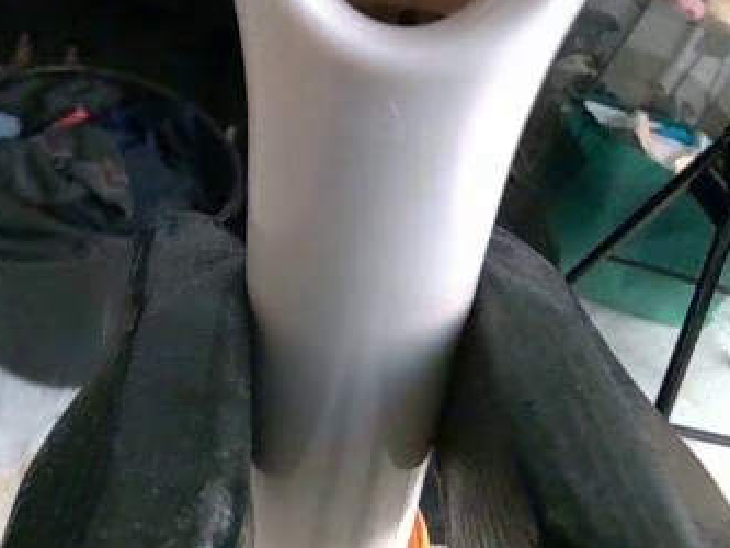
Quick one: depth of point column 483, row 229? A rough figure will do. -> It's roughly 7 centimetres from the lens.
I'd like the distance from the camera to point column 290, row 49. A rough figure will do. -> Close to 6 centimetres.
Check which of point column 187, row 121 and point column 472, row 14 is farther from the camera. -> It's point column 187, row 121.
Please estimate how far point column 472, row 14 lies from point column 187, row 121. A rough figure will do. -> I'd say 97 centimetres.
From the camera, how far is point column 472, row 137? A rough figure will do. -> Roughly 6 centimetres.
